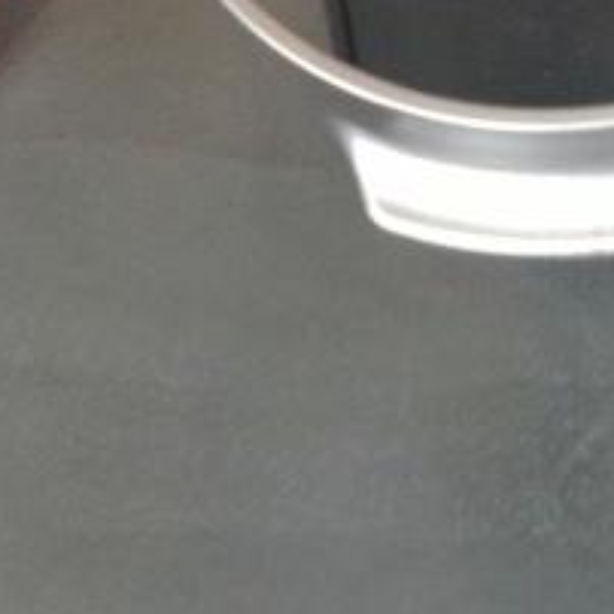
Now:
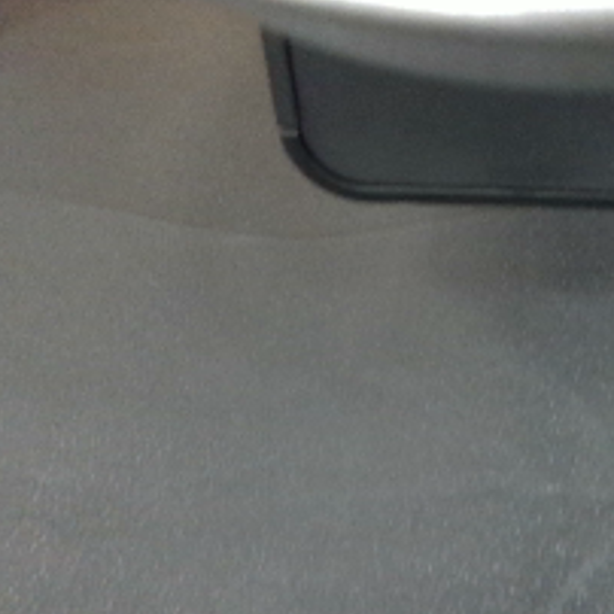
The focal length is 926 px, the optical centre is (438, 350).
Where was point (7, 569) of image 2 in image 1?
[155, 452]
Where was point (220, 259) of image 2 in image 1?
[285, 194]
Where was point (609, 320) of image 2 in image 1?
hidden
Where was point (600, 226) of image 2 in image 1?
hidden
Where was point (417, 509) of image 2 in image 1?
[460, 397]
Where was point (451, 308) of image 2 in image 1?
hidden
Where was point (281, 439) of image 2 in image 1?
[350, 345]
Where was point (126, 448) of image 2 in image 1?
[230, 356]
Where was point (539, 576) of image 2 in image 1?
[554, 444]
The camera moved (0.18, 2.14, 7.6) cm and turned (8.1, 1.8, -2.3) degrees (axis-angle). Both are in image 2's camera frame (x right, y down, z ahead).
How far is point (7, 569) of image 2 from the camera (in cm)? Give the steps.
In image 1: (155, 452)
Lens distortion: small
With the camera's turn undone = (155, 452) rotated by (-8.1, -1.8, 2.3) degrees = (108, 577)
Disparity in x = 108 − 7 = 101 px
Pixels from centre = 108 − 438 = -330 px
Depth = (focal length × move right − pixels from centre × move ahead) ÷ disparity = (926 × 0.18 − (-330) × 7.6) ÷ 101 = (166.68 − (-2508)) ÷ 101 = 2674.68 ÷ 101 = 26.5 cm
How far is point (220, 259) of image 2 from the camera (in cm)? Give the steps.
In image 1: (285, 194)
Lens distortion: small
With the camera's turn undone = (285, 194) rotated by (-8.1, -1.8, 2.3) degrees = (261, 319)
Disparity in y = 319 − 259 = 60 px
Pixels from centre = 319 − 350 = -31 px
Depth = (focal length × move down − pixels from centre × move ahead) ÷ disparity = (926 × 2.14 − (-31) × 7.6) ÷ 60 = (1981.64 − (-235.6)) ÷ 60 = 2217.24 ÷ 60 = 37.0 cm
